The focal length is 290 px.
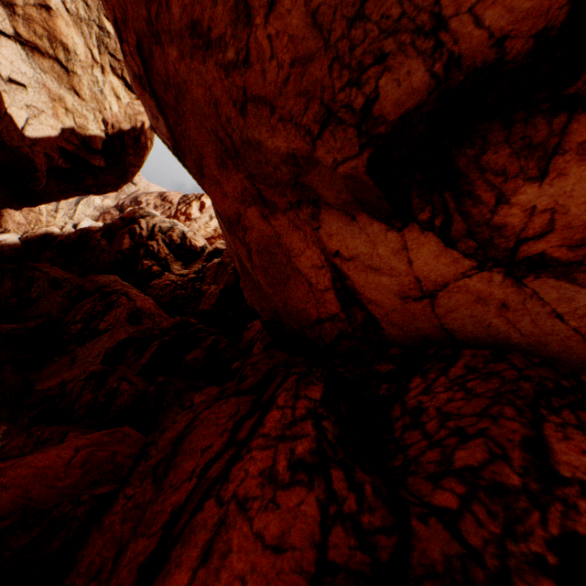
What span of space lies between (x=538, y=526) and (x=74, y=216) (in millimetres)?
51101

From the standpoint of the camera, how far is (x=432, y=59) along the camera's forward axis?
3826 millimetres

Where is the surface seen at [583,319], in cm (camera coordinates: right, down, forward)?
(473, 42, 477)

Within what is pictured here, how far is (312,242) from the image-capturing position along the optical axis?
759 centimetres

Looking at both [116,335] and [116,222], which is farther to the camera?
[116,222]

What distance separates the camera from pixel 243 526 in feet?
11.4

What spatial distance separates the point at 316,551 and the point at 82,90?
86.0ft

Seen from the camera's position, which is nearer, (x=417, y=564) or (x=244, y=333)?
(x=417, y=564)

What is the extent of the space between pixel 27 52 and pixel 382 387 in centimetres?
2413

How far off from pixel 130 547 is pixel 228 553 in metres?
2.79

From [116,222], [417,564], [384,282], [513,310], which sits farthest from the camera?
[116,222]

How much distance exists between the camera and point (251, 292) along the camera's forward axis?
12977 mm

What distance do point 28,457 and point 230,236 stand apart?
956 cm

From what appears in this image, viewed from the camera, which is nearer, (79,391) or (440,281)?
(440,281)

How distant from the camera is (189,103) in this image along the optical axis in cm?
668

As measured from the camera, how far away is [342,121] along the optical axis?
16.5 feet

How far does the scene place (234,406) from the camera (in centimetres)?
645

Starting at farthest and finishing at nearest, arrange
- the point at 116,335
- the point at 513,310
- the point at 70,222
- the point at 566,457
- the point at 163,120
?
the point at 70,222
the point at 116,335
the point at 163,120
the point at 513,310
the point at 566,457

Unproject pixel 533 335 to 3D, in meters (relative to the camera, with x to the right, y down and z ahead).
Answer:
(4.29, 0.76, 5.23)

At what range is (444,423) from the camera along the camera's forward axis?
13.0ft

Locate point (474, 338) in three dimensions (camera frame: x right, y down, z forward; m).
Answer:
(3.71, 0.93, 5.98)

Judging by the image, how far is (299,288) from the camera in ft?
29.3

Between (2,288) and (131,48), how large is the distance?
99.9ft
